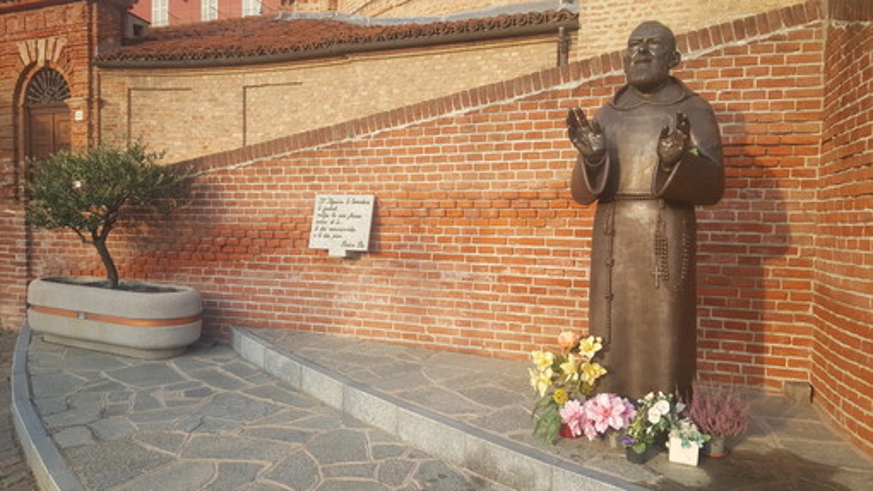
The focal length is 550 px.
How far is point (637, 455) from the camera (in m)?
3.16
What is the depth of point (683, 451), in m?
3.13
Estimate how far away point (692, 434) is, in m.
3.10
